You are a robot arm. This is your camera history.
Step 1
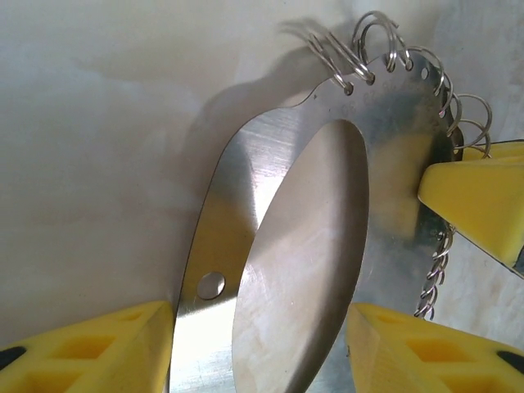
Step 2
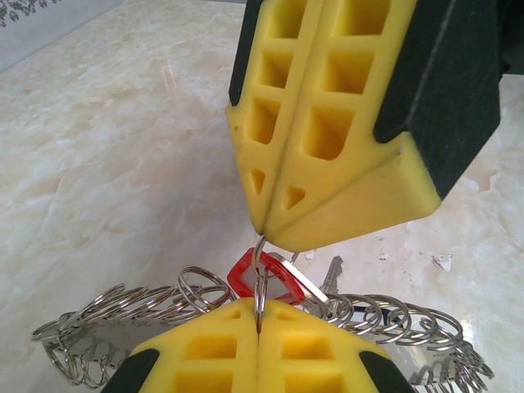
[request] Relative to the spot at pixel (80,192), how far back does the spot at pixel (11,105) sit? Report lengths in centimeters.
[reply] ~10.7 centimetres.
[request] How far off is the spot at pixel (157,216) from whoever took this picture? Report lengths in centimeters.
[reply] ~27.7 centimetres.
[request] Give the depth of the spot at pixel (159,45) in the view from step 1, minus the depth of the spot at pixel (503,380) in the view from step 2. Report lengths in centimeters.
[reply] -10.1 centimetres.
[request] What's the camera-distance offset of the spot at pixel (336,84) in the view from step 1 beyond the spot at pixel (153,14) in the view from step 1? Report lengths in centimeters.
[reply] ~2.7 centimetres.
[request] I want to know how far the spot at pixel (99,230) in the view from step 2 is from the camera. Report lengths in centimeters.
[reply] ~27.1 centimetres.
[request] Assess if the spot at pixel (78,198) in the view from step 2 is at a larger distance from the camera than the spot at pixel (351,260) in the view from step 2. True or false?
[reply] True.
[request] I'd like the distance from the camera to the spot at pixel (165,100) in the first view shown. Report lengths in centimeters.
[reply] ~8.5 centimetres.
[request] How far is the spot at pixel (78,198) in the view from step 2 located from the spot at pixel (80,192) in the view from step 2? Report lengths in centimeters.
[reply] ~0.9 centimetres.
